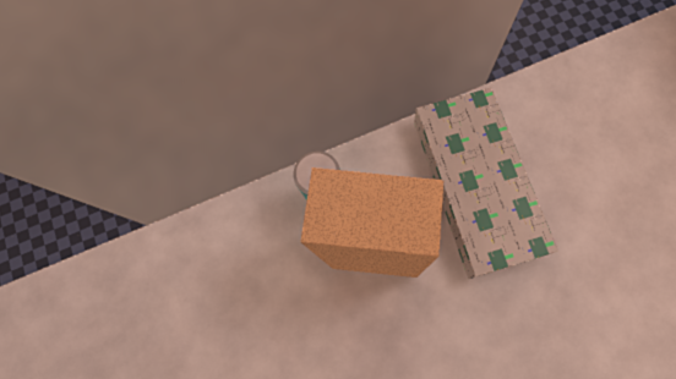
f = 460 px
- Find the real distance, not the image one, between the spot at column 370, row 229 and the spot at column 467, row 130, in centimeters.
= 29.0
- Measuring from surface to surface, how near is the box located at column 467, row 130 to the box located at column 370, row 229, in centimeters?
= 4.0
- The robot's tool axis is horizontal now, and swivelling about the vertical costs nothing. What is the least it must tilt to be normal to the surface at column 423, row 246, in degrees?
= 90
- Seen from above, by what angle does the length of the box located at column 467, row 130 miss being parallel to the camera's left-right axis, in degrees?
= 75
